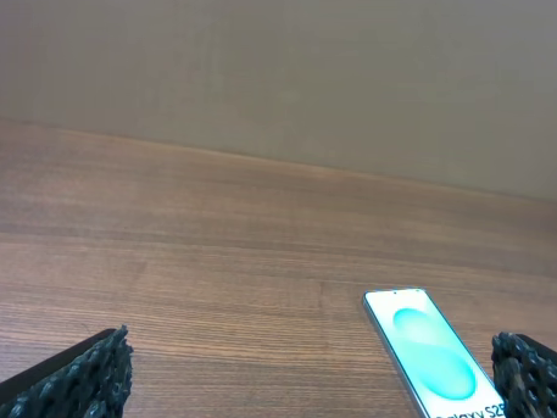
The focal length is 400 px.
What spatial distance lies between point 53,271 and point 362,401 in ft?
0.902

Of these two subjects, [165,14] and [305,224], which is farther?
[165,14]

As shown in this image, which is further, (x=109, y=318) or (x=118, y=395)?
(x=109, y=318)

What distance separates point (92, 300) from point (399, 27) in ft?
1.620

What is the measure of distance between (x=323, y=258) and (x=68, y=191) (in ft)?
0.961

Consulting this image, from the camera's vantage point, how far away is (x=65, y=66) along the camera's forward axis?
0.569 metres

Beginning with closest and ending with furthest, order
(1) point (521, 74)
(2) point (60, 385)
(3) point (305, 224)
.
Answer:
1. (2) point (60, 385)
2. (3) point (305, 224)
3. (1) point (521, 74)

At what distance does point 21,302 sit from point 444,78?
570mm

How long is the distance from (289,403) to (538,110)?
1.929 ft

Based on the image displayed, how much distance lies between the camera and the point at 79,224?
0.414m

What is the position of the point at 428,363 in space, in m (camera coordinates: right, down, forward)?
(0.120, 0.124, 0.304)

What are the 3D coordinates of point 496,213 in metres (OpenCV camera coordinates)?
(0.340, 0.008, 0.582)

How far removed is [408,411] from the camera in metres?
0.275

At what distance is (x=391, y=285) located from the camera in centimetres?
39.6

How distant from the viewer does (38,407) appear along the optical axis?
2.75 inches

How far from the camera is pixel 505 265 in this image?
46.1 cm

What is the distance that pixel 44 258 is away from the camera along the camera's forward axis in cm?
36.5

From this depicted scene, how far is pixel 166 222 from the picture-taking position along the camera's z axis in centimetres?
43.9

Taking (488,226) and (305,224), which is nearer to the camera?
(305,224)

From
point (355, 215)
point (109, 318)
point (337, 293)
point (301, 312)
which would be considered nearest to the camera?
point (109, 318)

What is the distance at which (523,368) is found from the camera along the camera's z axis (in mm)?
83

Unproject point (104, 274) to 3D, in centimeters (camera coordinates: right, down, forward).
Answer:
(-15.0, 5.7, 35.8)
